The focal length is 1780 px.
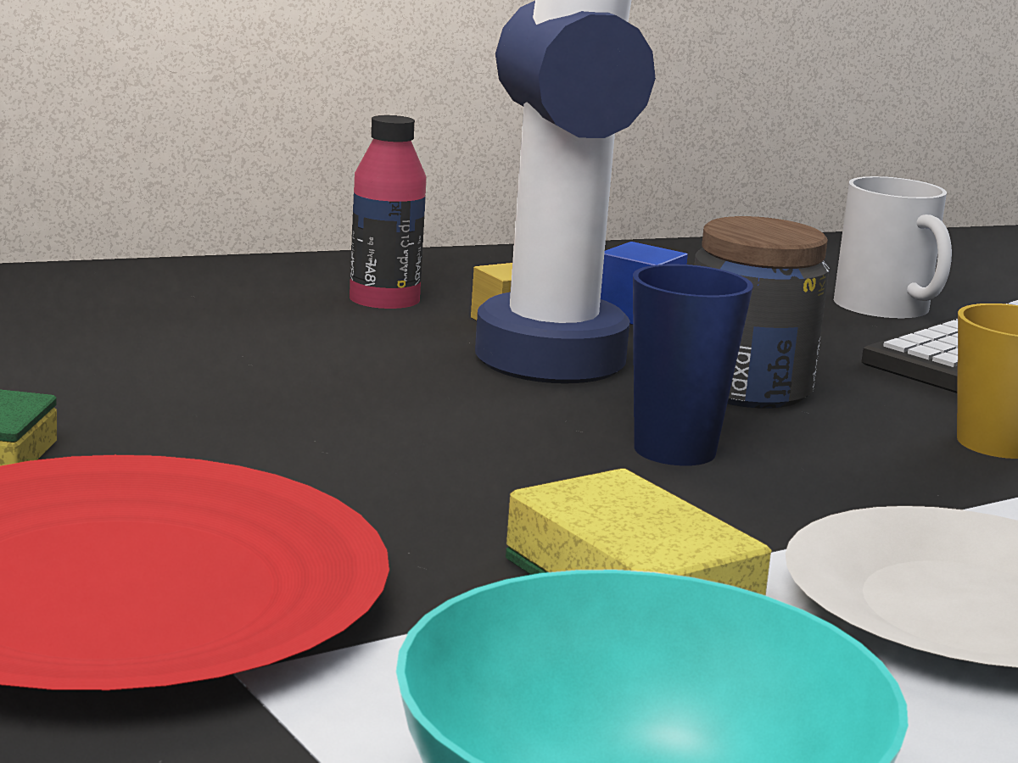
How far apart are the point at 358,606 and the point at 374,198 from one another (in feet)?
1.712

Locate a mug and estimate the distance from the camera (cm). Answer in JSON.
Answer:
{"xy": [892, 247], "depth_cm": 131.1}

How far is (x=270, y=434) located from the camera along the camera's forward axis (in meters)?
1.008

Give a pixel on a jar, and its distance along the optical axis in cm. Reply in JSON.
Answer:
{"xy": [774, 303], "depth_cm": 108.3}

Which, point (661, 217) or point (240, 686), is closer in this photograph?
point (240, 686)

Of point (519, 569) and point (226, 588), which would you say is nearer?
point (226, 588)

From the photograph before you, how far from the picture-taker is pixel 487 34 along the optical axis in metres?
1.395

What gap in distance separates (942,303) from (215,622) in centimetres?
77.9

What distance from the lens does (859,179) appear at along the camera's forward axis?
135.3cm

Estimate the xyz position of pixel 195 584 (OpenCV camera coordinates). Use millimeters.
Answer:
(-142, 92, 807)

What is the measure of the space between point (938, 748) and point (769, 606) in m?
0.102

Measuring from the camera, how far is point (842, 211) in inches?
62.19

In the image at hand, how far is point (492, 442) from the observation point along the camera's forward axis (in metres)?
1.020

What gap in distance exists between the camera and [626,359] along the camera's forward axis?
1186 millimetres

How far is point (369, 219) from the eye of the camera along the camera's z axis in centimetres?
124.3

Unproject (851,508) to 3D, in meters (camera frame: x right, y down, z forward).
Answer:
(0.185, 0.068, 0.963)

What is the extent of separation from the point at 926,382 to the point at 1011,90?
535 millimetres

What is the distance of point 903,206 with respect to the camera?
51.21 inches

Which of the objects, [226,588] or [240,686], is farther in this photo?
[226,588]
